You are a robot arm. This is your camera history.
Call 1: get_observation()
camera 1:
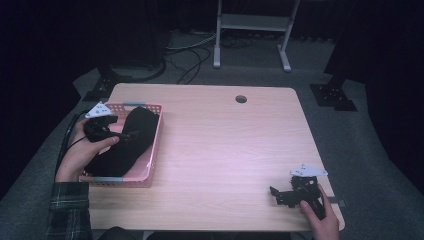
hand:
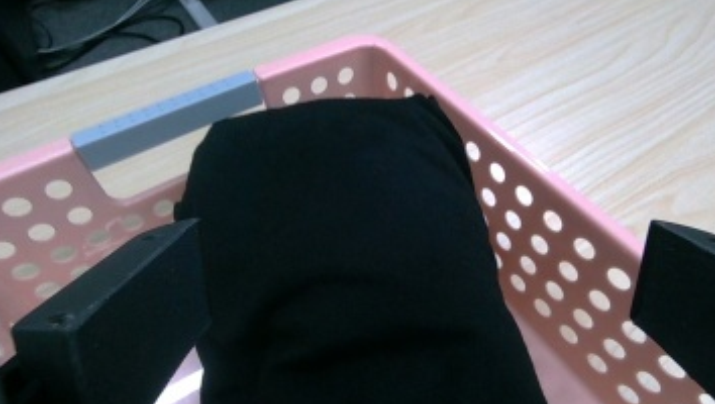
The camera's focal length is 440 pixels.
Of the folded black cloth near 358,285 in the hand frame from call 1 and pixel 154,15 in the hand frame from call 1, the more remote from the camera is pixel 154,15 in the hand frame from call 1.
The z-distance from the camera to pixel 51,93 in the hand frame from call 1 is 0.340 meters.
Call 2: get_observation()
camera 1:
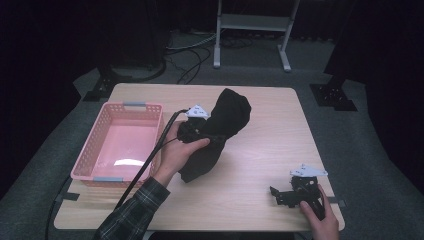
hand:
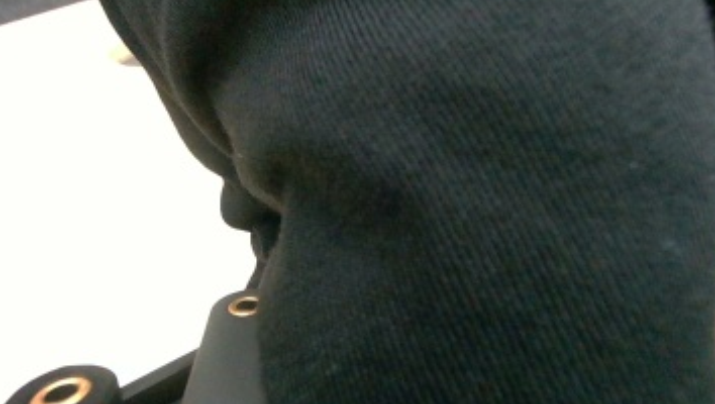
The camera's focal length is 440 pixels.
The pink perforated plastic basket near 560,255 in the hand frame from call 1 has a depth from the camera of 0.167 meters.
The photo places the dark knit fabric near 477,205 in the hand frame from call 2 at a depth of 0.050 meters.
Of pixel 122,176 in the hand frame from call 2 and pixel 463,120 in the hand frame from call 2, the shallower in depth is pixel 463,120 in the hand frame from call 2.
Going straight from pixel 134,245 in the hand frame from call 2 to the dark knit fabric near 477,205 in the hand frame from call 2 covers 0.230 meters.
